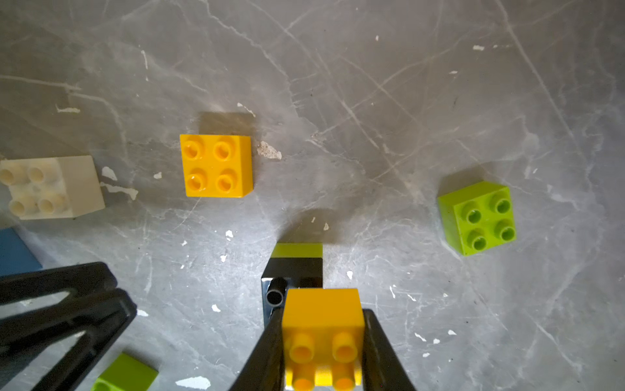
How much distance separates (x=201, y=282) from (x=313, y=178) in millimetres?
106

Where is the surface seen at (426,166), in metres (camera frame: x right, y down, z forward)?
(0.068, -0.018, 0.140)

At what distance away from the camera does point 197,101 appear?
0.431 feet

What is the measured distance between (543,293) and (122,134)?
11.89 inches

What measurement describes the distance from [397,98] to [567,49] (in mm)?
100

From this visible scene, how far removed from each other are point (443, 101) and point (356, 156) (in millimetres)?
59

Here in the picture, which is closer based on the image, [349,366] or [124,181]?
[349,366]

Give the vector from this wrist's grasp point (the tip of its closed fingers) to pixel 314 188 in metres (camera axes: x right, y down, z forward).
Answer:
(-0.004, -0.056, 0.047)

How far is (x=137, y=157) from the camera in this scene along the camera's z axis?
13.8 cm

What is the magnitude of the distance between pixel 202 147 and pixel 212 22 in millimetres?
67

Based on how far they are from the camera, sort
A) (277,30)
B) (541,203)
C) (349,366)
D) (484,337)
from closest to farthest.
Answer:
(349,366), (277,30), (541,203), (484,337)

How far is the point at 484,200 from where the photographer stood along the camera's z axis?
0.12 meters

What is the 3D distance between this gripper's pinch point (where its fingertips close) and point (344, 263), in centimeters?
6.1

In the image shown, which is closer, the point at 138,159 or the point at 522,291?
the point at 138,159

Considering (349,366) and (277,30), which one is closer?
(349,366)

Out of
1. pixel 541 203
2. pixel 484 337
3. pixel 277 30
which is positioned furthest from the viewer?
pixel 484 337

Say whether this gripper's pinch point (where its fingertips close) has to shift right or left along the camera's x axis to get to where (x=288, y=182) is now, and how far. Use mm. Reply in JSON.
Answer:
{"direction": "left", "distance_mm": 21}

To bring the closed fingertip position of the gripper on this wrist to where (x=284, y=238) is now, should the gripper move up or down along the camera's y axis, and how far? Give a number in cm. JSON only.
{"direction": "up", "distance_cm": 2.4}

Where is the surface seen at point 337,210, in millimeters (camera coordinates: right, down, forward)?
(12, 9, 145)

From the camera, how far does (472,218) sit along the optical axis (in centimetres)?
12.6

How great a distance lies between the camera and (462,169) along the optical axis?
14.1 cm

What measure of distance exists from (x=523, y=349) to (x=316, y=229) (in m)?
0.18

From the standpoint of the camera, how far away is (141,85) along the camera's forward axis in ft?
0.42

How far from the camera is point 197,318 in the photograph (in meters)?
0.16

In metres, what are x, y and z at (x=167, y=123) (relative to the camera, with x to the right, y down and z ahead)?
(-0.093, -0.042, 0.134)

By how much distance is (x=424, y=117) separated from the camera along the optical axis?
0.439 ft

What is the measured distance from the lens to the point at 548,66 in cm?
12.8
